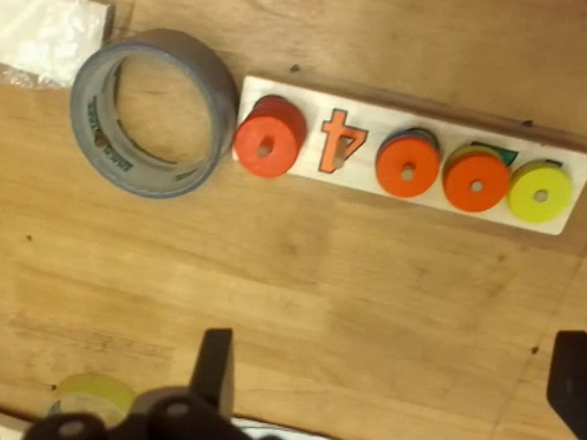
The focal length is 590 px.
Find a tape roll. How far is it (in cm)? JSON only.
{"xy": [152, 177], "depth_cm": 36.9}
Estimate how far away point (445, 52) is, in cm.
34.3
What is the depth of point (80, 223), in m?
0.43
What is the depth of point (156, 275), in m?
0.44
